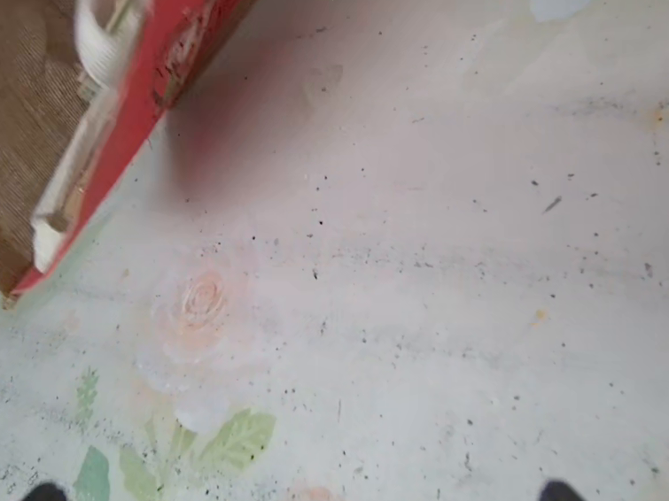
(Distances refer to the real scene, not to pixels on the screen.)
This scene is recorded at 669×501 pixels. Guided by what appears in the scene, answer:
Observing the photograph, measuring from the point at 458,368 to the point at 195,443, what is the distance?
6.29 inches

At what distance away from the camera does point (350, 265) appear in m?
0.335

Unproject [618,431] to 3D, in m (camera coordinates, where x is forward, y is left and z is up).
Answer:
(0.246, -0.108, -0.063)

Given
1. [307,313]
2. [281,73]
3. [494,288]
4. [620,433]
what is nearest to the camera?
[620,433]

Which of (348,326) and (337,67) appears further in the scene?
(337,67)

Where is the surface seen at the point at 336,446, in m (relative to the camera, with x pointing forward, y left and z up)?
(0.306, 0.001, -0.087)

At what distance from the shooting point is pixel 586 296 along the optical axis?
0.878 feet

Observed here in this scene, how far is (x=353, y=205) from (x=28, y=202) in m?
0.208

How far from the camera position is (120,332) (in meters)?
0.416

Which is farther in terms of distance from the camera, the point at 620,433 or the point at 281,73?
the point at 281,73

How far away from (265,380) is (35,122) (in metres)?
0.222

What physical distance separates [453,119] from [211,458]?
0.221m

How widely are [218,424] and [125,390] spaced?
85mm

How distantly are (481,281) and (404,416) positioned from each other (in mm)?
69

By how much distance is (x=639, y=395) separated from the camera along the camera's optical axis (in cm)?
24.7

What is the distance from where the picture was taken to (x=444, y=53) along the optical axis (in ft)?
1.151

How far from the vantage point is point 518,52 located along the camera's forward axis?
1.067 feet

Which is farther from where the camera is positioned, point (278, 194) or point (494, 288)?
point (278, 194)

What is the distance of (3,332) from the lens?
1.616 ft

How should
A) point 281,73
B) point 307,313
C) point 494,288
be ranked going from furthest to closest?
1. point 281,73
2. point 307,313
3. point 494,288

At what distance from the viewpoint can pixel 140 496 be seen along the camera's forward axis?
1.178 feet

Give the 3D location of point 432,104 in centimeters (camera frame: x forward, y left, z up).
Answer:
(34.4, -5.6, 8.1)

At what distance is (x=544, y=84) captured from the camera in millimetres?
311
